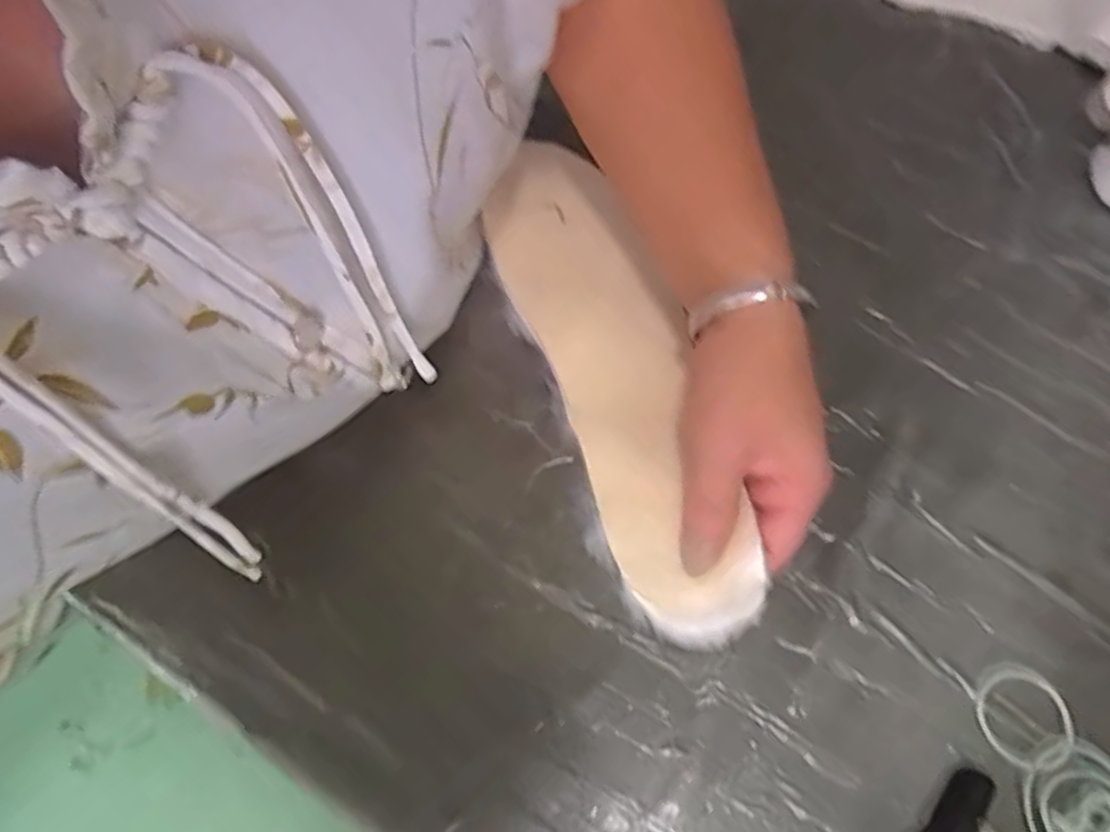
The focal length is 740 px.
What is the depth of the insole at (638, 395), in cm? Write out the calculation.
Edges: (525, 143), (727, 641)
Physical span ~ 27.3 cm
Span in the image = sqrt((727 - 525)**2 + (641 - 143)**2) = 537 px
Distance from the camera = focal length * physical span / span in the image = 740 * 27.3 / 537 = 37.6 cm
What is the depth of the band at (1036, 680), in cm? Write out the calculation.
Edges: (989, 667), (1056, 767)
Physical span ~ 5.3 cm
Span in the image = sqrt((1056 - 989)**2 + (767 - 667)**2) = 120 px
Distance from the camera = focal length * physical span / span in the image = 740 * 5.3 / 120 = 32.7 cm
